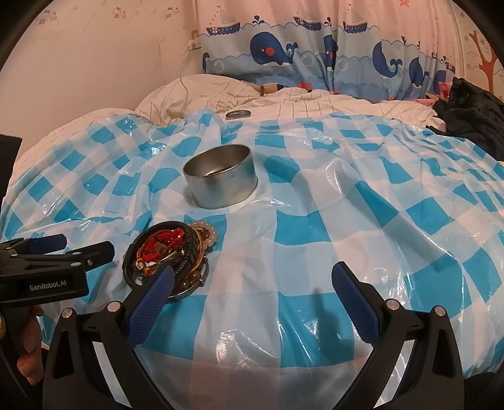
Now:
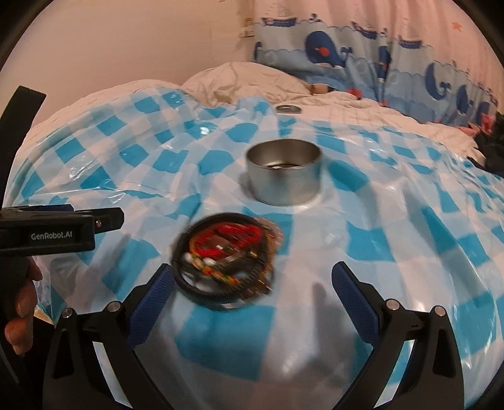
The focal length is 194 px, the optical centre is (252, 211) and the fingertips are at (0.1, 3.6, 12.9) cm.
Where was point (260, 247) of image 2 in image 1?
[187, 245]
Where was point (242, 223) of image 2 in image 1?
[173, 228]
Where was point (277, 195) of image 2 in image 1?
[214, 199]
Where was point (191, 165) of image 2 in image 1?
[142, 185]
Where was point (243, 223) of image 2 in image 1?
[173, 228]
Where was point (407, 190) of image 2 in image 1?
[341, 170]
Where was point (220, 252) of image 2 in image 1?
[157, 254]
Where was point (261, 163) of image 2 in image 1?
[200, 173]
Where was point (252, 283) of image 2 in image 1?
[186, 278]
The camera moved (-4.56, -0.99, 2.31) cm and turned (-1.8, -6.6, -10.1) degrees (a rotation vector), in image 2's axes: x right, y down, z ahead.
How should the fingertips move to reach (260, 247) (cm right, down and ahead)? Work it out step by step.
In image 1: (187, 245)
Lens distortion: too large to triangulate
Depth: about 13.5 cm
Right of the camera = (x - centre x) * depth / focal length = (260 - 252) * 13.5 / 194 = 0.6 cm
Down from the camera = (y - centre y) * depth / focal length = (247 - 211) * 13.5 / 194 = 2.5 cm
From the fingertips = (right, down, depth) - fingertips = (0.6, 2.5, 13.5) - (0.1, 3.6, 12.9) = (0.5, -1.1, 0.6) cm
Would closing now pinch that exact spot? maybe
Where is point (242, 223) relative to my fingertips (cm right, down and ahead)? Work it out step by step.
In image 1: (173, 228)
Lens distortion: too large to triangulate
Depth: about 16.1 cm
Right of the camera = (x - centre x) * depth / focal length = (242 - 252) * 16.1 / 194 = -0.8 cm
Down from the camera = (y - centre y) * depth / focal length = (223 - 211) * 16.1 / 194 = 1.0 cm
From the fingertips = (right, down, depth) - fingertips = (-0.8, 1.0, 16.1) - (0.1, 3.6, 12.9) = (-0.9, -2.6, 3.2) cm
Would closing now pinch that exact spot? no
